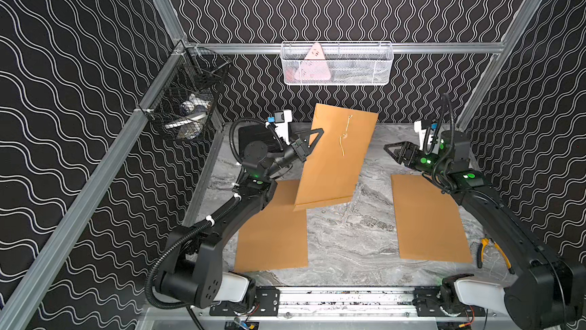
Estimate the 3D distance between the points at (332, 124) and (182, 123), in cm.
44.2
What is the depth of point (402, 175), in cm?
105.2
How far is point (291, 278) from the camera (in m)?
0.805
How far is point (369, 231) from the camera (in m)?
0.900
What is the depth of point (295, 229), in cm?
90.3
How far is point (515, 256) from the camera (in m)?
0.458
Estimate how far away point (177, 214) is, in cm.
92.9
